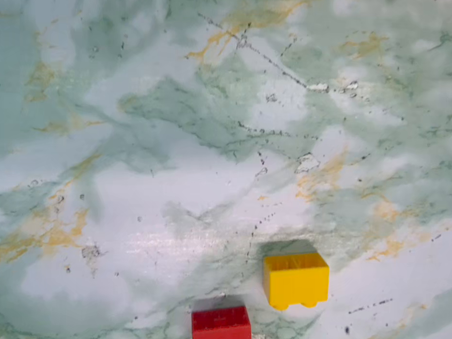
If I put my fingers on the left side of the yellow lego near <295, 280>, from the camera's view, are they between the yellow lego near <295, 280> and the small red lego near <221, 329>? yes
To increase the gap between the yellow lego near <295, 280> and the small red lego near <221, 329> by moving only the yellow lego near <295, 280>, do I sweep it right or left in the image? right
